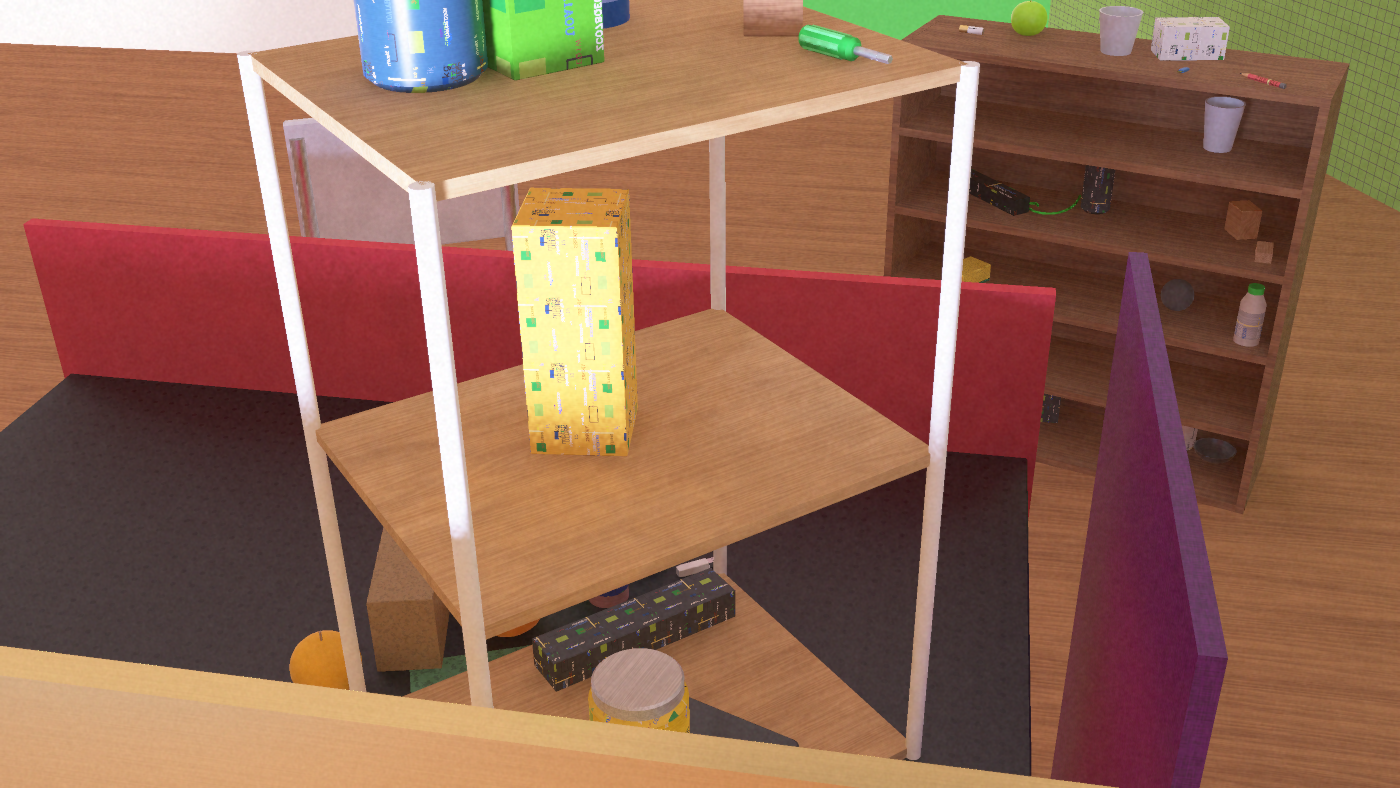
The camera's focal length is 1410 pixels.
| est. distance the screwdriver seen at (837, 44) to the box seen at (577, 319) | 0.3 m |
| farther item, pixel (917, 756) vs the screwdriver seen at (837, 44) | pixel (917, 756) |
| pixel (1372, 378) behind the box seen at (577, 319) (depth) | 2.4 m |
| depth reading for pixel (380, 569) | 1.4 m |
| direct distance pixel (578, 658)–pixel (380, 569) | 0.2 m |
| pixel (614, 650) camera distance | 1.4 m |
